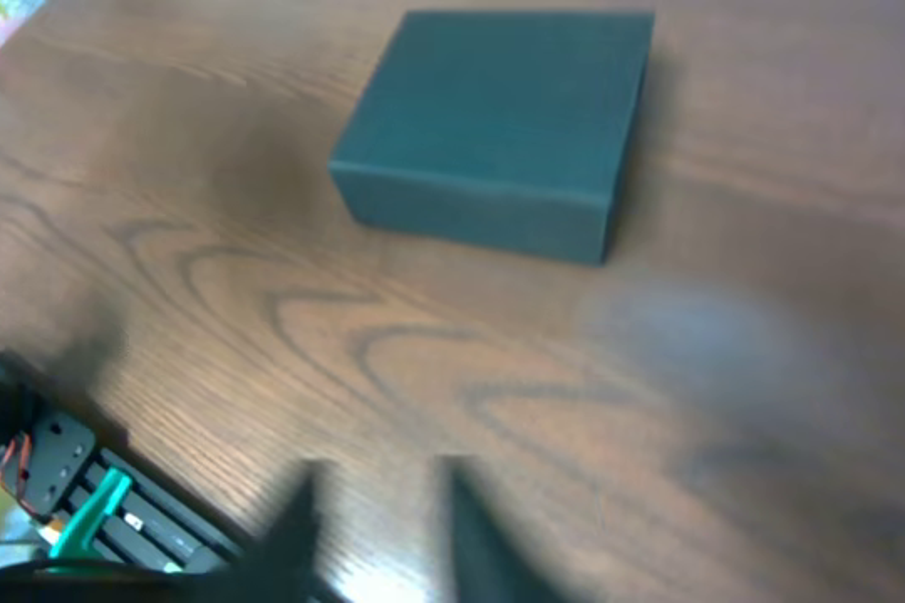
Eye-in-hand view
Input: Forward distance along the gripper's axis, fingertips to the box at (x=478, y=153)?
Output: 12.2in
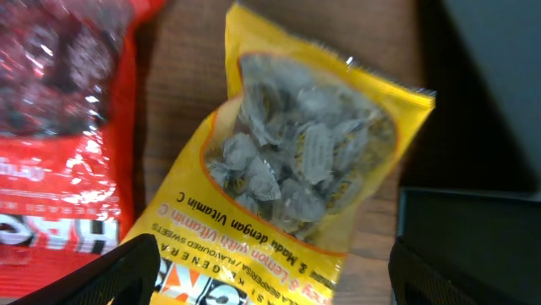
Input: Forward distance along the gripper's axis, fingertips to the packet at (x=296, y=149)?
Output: 1.4in
